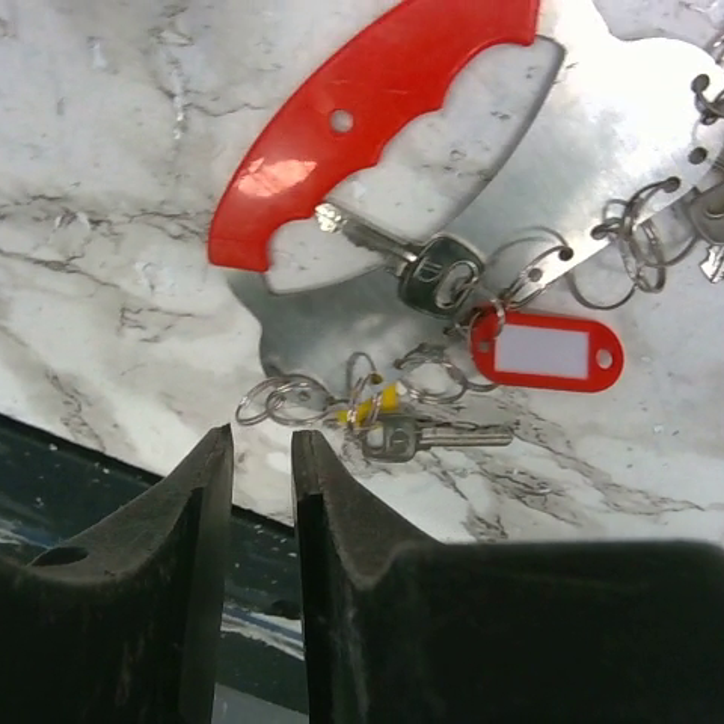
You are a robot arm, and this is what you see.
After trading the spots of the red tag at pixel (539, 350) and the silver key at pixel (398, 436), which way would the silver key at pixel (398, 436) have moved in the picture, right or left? right
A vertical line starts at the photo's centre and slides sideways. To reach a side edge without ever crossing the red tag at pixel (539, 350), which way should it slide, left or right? left
